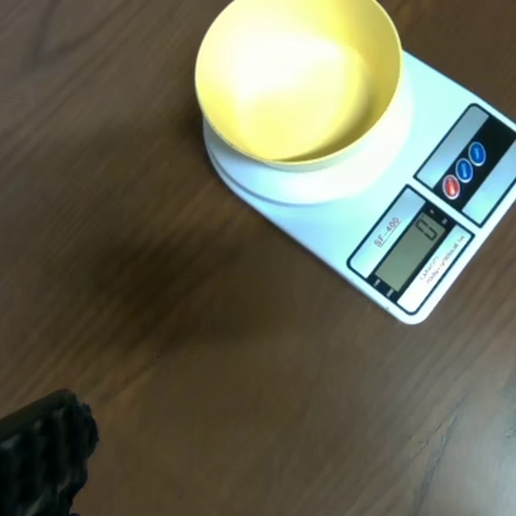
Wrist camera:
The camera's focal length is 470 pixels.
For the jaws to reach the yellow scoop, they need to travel 0.3 inches to the left, 2.0 inches up and 10.2 inches forward.
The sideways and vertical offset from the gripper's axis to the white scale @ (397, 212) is 2.2 inches to the right and 1.4 inches down.
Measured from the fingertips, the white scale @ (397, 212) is 8.8 inches away.
